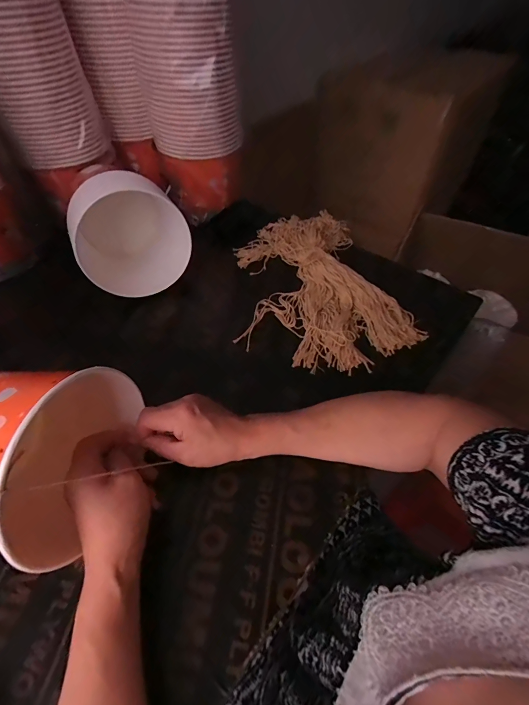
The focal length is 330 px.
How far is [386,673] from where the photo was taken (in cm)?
21.3

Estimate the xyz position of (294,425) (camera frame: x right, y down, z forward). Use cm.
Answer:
(3.1, 7.7, 34.6)

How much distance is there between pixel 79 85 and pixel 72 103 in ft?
0.10

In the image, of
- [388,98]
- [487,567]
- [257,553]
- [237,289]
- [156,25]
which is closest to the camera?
[487,567]

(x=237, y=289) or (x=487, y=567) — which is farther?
(x=237, y=289)

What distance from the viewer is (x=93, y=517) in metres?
0.27

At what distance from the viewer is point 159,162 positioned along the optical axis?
0.68 m

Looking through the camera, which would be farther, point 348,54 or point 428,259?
point 428,259

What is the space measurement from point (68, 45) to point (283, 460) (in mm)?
686

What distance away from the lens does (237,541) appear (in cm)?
32.6

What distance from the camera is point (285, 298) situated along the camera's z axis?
0.55 meters

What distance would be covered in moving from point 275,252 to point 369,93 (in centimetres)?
65.7

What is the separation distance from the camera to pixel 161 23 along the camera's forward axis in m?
0.47

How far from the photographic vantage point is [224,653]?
273 mm

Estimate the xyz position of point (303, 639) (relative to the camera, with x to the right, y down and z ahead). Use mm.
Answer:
(39, 287, 329)

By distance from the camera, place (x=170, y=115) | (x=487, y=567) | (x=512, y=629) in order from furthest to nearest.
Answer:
1. (x=170, y=115)
2. (x=487, y=567)
3. (x=512, y=629)

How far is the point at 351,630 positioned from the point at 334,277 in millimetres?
440

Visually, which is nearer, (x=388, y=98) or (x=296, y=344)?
(x=296, y=344)

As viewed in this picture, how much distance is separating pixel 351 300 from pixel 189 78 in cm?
42.1

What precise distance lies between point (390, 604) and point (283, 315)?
0.37 meters

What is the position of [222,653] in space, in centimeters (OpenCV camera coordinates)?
(-3.5, 24.9, 27.3)

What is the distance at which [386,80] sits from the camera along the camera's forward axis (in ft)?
2.63

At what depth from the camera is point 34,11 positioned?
46.4 centimetres
